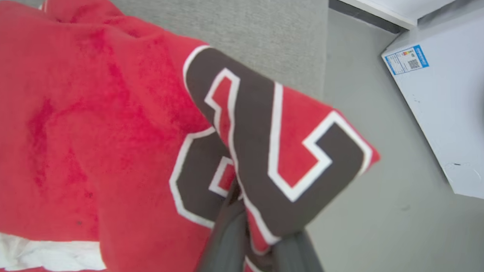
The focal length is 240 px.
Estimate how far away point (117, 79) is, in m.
0.131
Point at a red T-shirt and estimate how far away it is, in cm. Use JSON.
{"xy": [69, 119], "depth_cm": 13.2}
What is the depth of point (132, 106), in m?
0.135
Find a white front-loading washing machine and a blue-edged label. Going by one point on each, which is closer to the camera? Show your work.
White front-loading washing machine: at (434, 129), depth ≈ 79.8 cm
Blue-edged label: at (406, 59), depth ≈ 70.8 cm
Compare the depths: 70.8 < 79.8
Closer to the camera: blue-edged label
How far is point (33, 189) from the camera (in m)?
0.130
